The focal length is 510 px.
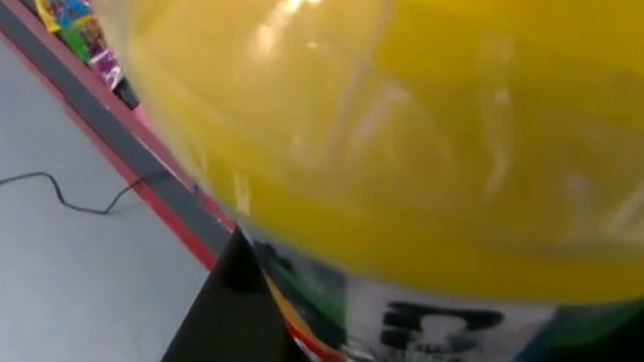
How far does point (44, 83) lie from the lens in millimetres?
1565

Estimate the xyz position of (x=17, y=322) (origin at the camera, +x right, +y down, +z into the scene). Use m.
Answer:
(-0.726, 0.337, 1.306)

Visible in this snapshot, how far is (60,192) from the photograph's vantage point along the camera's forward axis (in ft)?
4.772

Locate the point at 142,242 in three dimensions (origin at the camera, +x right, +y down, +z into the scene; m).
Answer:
(-0.448, 0.153, 1.335)

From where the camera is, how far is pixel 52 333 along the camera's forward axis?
4.190ft

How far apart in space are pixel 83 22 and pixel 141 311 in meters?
0.661

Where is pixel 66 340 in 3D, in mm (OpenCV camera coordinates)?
(-592, 371, 1260)

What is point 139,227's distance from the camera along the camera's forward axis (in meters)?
1.357

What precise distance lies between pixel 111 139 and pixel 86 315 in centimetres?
43.3

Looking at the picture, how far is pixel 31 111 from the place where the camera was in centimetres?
160.9

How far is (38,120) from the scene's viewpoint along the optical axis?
5.199 feet

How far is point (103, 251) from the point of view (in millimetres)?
1347

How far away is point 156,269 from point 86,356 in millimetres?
238

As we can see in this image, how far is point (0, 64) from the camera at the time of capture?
67.95 inches

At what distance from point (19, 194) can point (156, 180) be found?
48.0cm

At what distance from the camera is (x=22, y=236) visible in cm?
141.4
